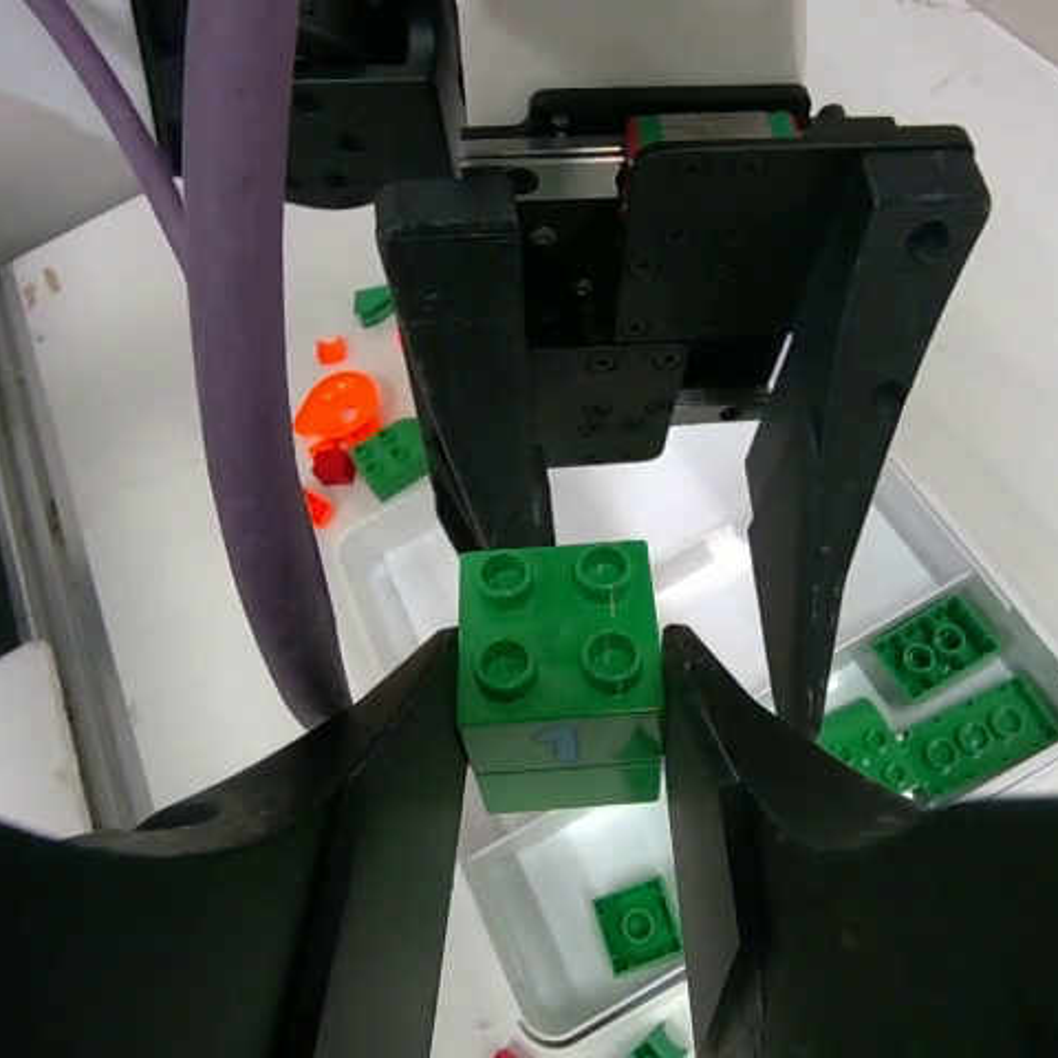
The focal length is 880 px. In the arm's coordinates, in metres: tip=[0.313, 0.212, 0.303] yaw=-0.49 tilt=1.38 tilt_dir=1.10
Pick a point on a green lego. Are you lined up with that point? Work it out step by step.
Green lego: at (635, 915)
Spot straight below the gripper: (569, 647)
Offset right in the picture ≈ -0.016 m (measured in the arm's xy plane; from this camera angle, the point appears right of the landing spot)
Offset up in the picture ≈ -0.020 m
Picture right, in the arm's axes = (cos(yaw), sin(yaw)) = (cos(-0.49), sin(-0.49)) = (0.882, -0.471)
Picture up, in the arm's axes = (-sin(yaw), cos(yaw)) = (0.471, 0.882)
Move = offset right × picture right + offset up × picture up = -0.016 × (0.882, -0.471) + (-0.020) × (0.471, 0.882) = (-0.024, -0.010) m
Goal = tip + move = (0.313, 0.212) + (-0.024, -0.010) = (0.289, 0.202) m
Distance to move = √((-0.024)² + (-0.010)²) = 0.026 m
Lined up (within 0.02 m)? 0.026 ≥ 0.02, so no
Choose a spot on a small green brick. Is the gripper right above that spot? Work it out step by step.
Small green brick: at (984, 737)
Spot straight below the gripper: (569, 647)
Offset right in the picture ≈ 0.139 m
Offset up in the picture ≈ 0.048 m (measured in the arm's xy plane; from this camera angle, the point appears below the landing spot)
Picture right, in the arm's axes = (cos(yaw), sin(yaw)) = (cos(-0.49), sin(-0.49)) = (0.882, -0.471)
Picture up, in the arm's axes = (-sin(yaw), cos(yaw)) = (0.471, 0.882)
Move = offset right × picture right + offset up × picture up = 0.139 × (0.882, -0.471) + 0.048 × (0.471, 0.882) = (0.145, -0.023) m
Goal = tip + move = (0.313, 0.212) + (0.145, -0.023) = (0.458, 0.189) m
Distance to move = √(0.145² + (-0.023)²) = 0.147 m
Lined up (within 0.02 m)? 0.147 ≥ 0.02, so no
